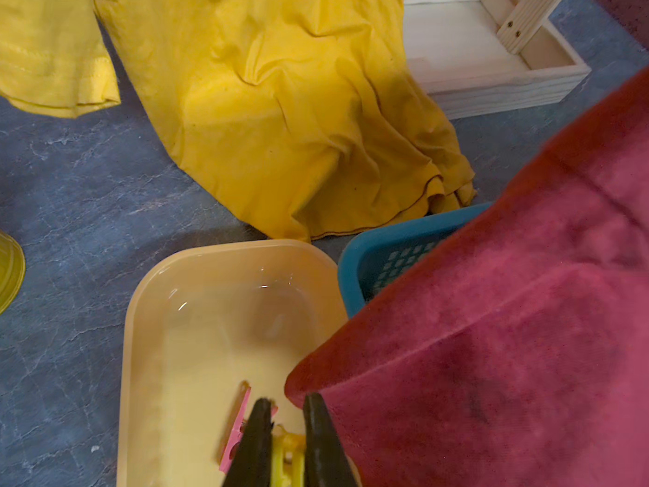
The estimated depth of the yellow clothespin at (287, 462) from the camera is 8.1 centimeters.
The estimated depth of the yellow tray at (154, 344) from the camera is 23.7 centimeters.
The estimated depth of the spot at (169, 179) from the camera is 31.9 centimeters.
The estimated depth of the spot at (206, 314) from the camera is 27.2 centimeters.
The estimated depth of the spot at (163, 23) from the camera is 20.8 centimeters.
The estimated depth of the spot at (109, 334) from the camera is 25.2 centimeters.
